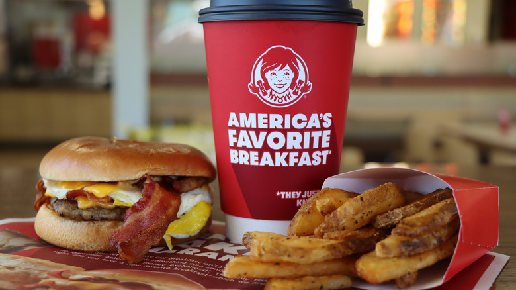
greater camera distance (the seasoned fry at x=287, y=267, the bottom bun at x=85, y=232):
the bottom bun
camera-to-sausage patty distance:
41.1 centimeters
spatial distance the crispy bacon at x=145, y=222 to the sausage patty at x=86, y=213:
4.3 centimeters
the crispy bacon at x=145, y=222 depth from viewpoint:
38.7 centimeters
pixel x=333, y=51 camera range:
39.9 centimeters
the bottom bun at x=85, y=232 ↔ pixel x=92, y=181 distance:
2.8 centimeters
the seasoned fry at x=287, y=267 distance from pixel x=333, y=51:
13.0 centimeters
